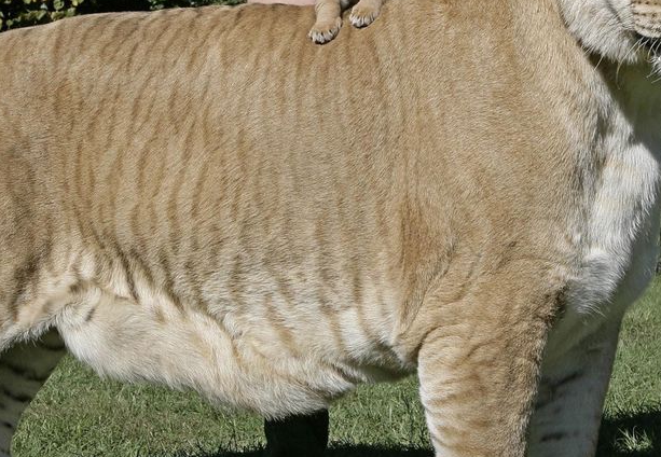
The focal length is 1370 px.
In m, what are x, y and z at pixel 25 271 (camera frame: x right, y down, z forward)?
(-1.04, 0.14, 4.71)

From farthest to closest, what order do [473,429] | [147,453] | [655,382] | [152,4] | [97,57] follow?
[152,4] → [655,382] → [147,453] → [97,57] → [473,429]

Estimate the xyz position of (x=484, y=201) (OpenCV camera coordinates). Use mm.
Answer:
(459, -82, 4068)

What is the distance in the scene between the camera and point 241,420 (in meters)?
7.04

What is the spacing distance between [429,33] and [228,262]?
100cm

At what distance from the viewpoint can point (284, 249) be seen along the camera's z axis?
444 centimetres

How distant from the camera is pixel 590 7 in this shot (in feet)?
13.0

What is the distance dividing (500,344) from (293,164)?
3.04 feet

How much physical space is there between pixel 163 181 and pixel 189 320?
48 cm

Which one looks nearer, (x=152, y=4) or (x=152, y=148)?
(x=152, y=148)

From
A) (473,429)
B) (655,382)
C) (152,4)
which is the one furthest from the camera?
(152,4)

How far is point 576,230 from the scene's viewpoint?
404 cm

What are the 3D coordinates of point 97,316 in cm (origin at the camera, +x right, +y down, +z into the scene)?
(-79, 30, 471)

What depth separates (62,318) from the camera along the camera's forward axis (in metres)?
4.74

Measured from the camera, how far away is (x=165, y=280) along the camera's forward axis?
15.3 ft

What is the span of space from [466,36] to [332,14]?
604 millimetres

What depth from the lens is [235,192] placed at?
179 inches

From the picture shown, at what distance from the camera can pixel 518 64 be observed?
4.14 m

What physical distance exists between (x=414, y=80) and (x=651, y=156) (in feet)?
2.53

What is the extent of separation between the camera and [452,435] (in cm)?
408

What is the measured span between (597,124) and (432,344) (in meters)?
0.82

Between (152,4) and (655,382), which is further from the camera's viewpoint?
(152,4)
